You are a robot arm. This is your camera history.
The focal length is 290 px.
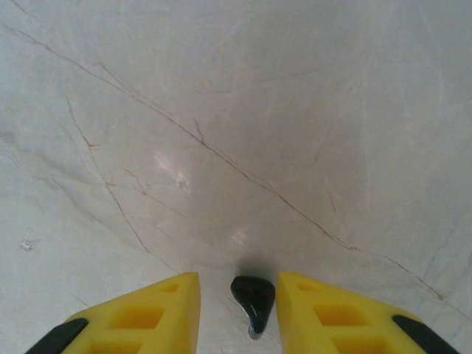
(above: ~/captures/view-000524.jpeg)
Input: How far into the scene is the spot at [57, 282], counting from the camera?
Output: 5.1 inches
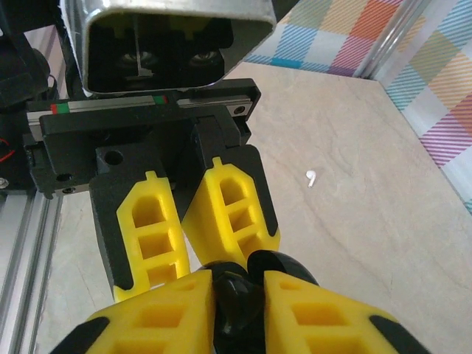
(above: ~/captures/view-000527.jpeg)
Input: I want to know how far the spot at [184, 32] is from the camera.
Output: 2.4 inches
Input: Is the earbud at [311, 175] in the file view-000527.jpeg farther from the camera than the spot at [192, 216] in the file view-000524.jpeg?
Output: yes
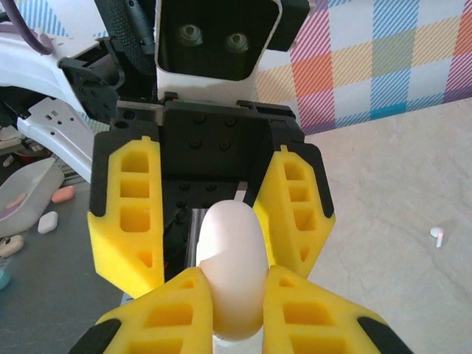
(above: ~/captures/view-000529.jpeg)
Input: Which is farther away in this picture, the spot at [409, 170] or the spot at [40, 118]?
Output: the spot at [409, 170]
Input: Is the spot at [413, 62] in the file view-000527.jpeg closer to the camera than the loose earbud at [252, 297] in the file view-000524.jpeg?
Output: no
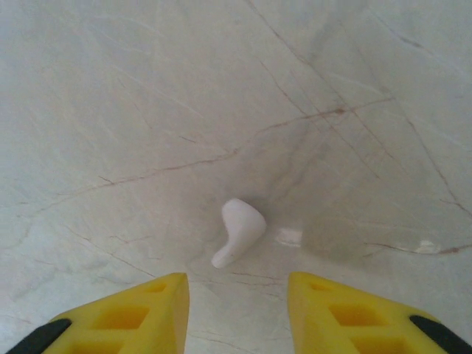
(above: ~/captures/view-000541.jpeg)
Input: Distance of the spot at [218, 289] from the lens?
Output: 4.9 inches
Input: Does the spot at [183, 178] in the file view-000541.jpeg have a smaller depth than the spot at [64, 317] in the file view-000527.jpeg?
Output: yes
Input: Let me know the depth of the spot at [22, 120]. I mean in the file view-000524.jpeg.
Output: 3.8 inches
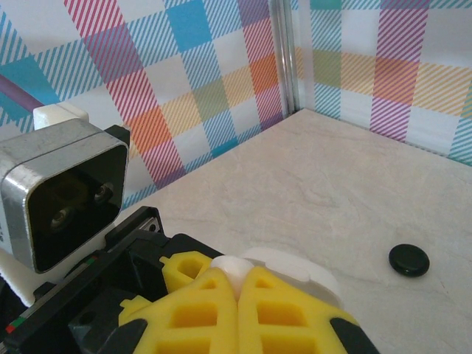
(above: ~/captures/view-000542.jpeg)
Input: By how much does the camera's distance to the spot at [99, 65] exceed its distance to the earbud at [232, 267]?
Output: 18.5 inches
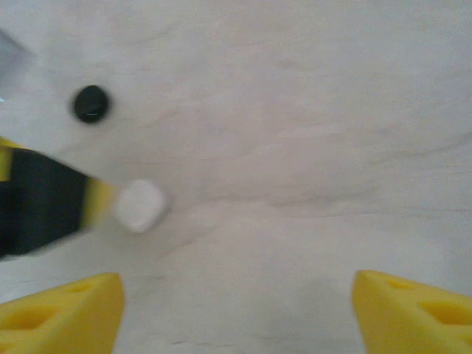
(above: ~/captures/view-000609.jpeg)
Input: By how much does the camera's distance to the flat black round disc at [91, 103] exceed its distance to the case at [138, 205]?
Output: 1.8 inches
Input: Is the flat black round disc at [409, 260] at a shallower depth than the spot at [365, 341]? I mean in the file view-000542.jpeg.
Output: no
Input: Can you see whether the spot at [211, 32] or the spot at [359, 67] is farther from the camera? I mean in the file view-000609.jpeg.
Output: the spot at [211, 32]
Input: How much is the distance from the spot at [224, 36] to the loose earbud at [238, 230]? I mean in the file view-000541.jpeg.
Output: 2.6 inches
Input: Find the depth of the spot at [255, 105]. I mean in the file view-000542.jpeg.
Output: 32.1 inches
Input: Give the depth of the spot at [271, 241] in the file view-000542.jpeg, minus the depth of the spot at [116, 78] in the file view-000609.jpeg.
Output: 5.0 inches
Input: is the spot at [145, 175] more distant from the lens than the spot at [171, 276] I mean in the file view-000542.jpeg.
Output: yes
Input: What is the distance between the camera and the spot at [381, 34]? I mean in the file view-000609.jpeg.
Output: 11.6 inches
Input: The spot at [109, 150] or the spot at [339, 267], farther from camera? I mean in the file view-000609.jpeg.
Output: the spot at [109, 150]
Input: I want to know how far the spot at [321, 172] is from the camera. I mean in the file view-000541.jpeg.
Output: 3.7 inches
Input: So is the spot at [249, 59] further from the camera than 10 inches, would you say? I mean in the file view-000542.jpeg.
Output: yes
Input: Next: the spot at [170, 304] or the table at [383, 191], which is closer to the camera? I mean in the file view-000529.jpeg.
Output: the spot at [170, 304]
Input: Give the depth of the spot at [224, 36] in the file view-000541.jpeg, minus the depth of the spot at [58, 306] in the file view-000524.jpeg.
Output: -1.8 inches
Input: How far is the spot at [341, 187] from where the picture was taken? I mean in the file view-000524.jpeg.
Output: 3.5 inches
